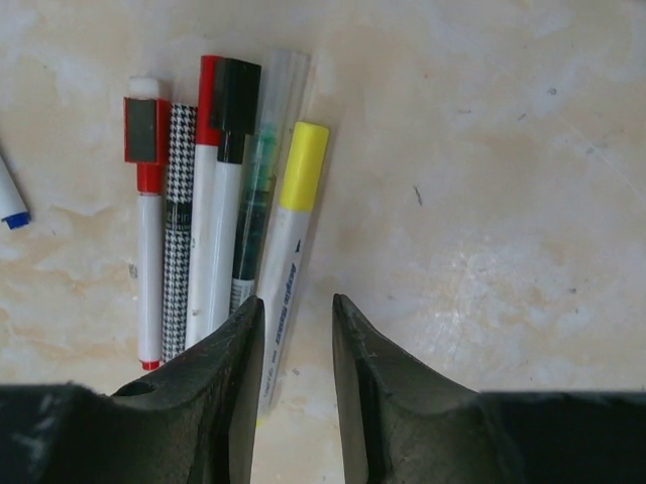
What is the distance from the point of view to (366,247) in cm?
16.5

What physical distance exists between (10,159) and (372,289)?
0.502 ft

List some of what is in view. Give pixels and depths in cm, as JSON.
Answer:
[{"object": "yellow-capped pen", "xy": [296, 202], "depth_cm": 15.9}]

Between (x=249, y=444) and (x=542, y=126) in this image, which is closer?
(x=249, y=444)

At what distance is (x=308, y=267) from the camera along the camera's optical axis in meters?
0.168

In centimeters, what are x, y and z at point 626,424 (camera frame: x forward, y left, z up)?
(3.3, -2.3, -1.4)

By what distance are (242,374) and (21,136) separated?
14.5 cm

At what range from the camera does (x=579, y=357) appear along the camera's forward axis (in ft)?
0.546

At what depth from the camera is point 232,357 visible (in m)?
0.090

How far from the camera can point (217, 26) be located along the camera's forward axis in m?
0.154

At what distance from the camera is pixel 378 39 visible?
15.1cm

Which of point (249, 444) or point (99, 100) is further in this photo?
point (99, 100)

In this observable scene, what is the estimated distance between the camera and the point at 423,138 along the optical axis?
0.156m

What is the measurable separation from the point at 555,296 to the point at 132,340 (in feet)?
0.552

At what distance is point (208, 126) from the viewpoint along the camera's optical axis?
14.9cm

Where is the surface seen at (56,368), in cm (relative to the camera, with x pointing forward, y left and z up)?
(18.6, 11.7, -5.6)

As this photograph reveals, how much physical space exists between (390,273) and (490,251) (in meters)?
0.037

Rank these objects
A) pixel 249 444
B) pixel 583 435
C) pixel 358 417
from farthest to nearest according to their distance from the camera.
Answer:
pixel 249 444
pixel 358 417
pixel 583 435
